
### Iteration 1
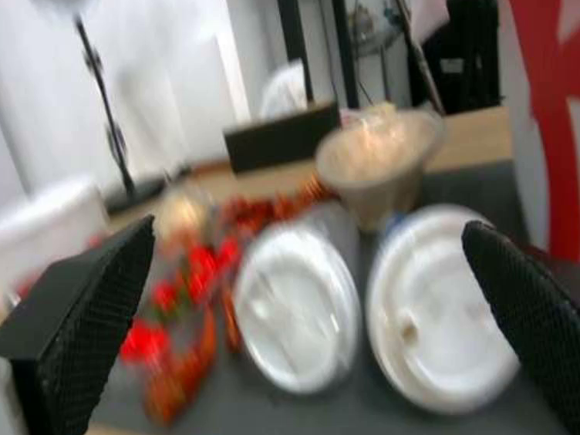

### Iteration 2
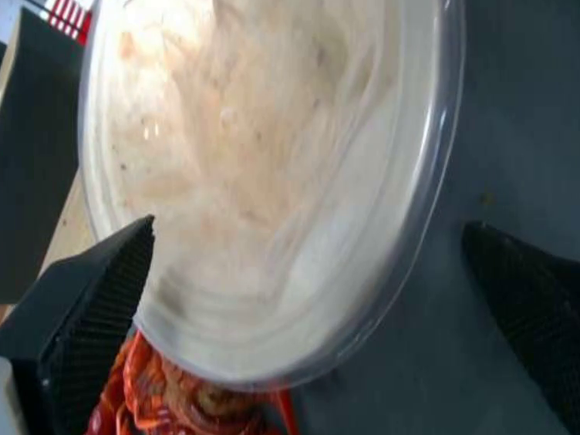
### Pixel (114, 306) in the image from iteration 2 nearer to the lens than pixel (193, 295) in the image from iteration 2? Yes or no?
Yes.

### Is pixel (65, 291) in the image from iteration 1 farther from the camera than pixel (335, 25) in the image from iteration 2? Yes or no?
No.

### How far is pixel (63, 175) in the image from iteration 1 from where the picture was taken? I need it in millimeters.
1225

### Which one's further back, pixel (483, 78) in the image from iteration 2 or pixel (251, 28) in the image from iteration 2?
pixel (251, 28) in the image from iteration 2

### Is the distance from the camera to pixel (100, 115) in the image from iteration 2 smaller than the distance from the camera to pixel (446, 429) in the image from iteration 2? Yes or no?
No.

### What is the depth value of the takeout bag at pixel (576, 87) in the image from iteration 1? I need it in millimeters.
174

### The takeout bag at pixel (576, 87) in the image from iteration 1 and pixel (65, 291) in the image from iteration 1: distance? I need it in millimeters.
211

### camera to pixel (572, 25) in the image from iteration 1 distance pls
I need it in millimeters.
170

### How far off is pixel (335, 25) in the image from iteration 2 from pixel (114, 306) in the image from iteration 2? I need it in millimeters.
99

